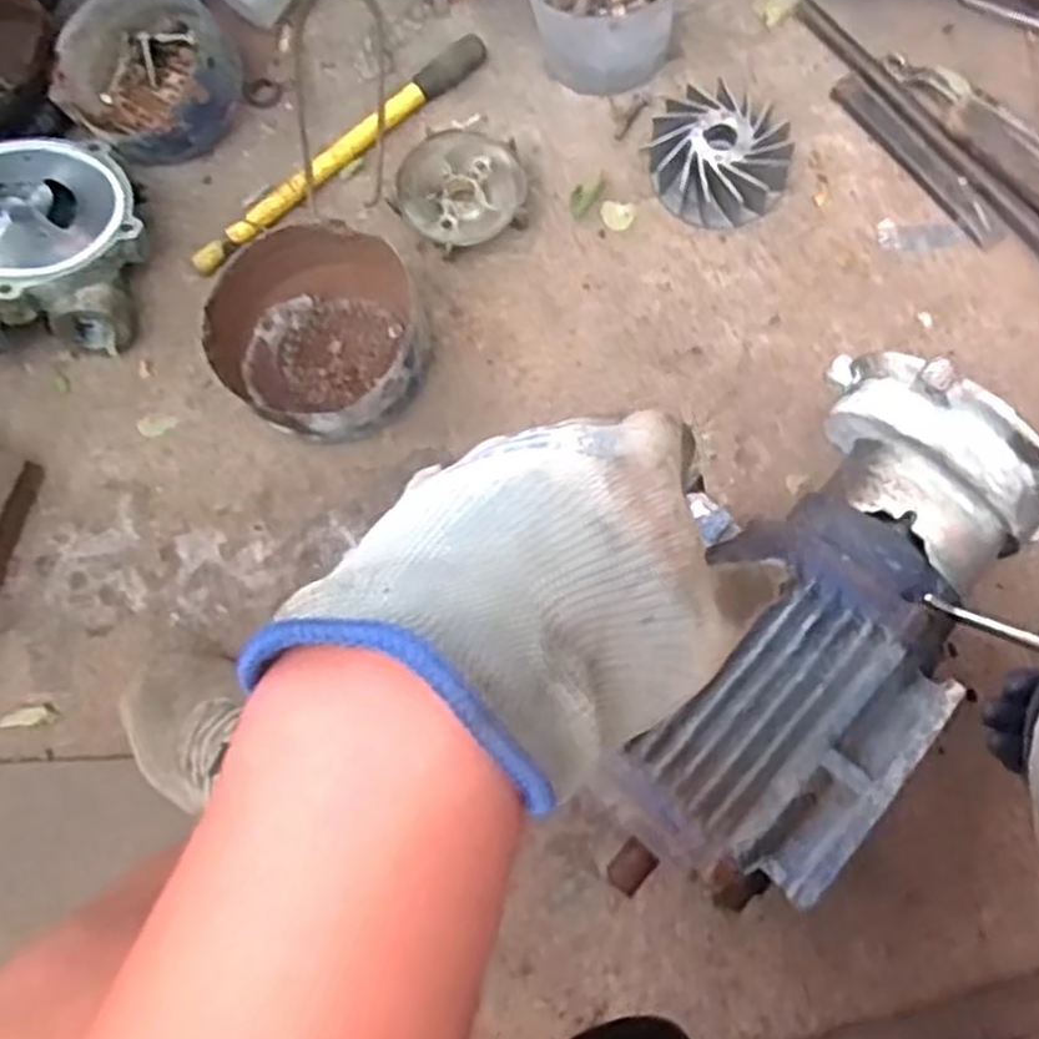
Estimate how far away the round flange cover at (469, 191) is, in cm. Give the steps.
Endpoints: (394, 191), (528, 191)
Actual size ≈ 13.3 cm
Size in pixels = 528 − 394 = 134 px
Focal length ≈ 920 px
Depth = focal length × actual size / size in pixels = 920 × 13.3 / 134 = 91.3 cm
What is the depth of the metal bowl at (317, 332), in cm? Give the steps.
Endpoints: (201, 332), (430, 332)
Actual size ≈ 20.9 cm
Size in pixels = 430 − 201 = 229 px
Depth = focal length × actual size / size in pixels = 920 × 20.9 / 229 = 84.0 cm
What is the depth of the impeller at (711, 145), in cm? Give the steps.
Endpoints: (719, 78), (719, 230)
Actual size ≈ 14.9 cm
Size in pixels = 230 − 78 = 152 px
Depth = focal length × actual size / size in pixels = 920 × 14.9 / 152 = 90.2 cm
